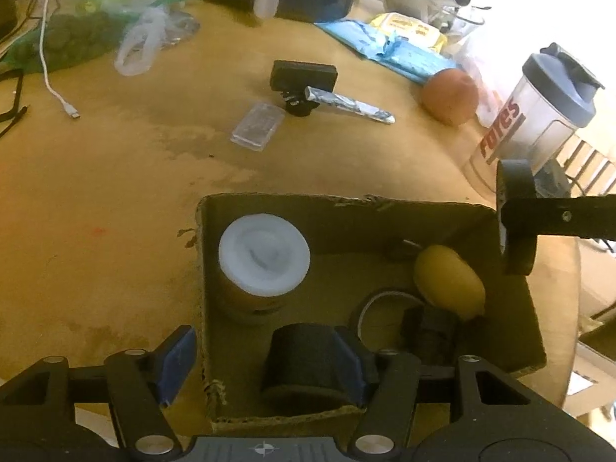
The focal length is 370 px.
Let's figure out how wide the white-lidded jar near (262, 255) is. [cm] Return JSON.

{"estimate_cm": 5.4}

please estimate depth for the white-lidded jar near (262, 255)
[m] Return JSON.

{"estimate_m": 0.219}

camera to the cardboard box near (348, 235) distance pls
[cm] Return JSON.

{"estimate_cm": 27.8}

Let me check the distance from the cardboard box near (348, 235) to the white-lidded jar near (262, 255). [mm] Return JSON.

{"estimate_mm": 89}

